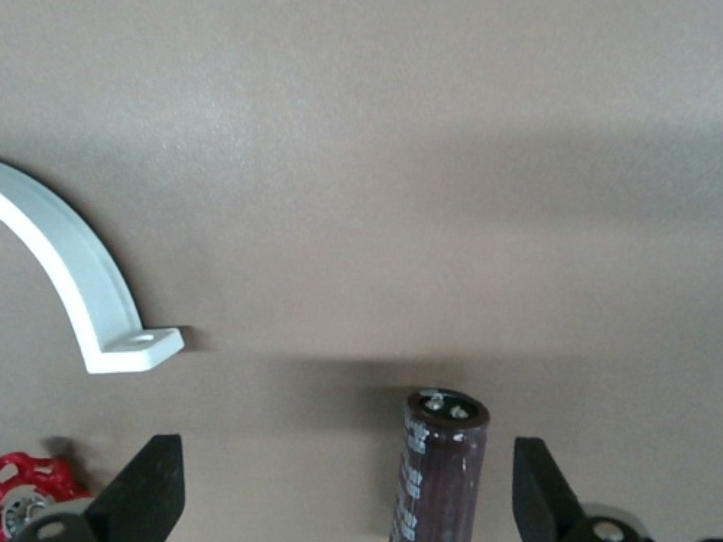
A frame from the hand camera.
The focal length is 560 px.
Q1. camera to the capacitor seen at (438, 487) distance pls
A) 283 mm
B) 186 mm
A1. B

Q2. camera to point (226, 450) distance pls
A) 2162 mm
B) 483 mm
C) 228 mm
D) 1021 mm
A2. C

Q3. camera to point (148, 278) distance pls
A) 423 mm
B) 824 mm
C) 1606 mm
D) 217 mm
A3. D

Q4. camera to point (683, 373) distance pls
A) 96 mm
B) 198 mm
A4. B

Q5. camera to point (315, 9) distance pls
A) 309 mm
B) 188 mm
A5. B

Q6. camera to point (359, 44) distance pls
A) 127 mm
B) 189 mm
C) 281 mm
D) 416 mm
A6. B

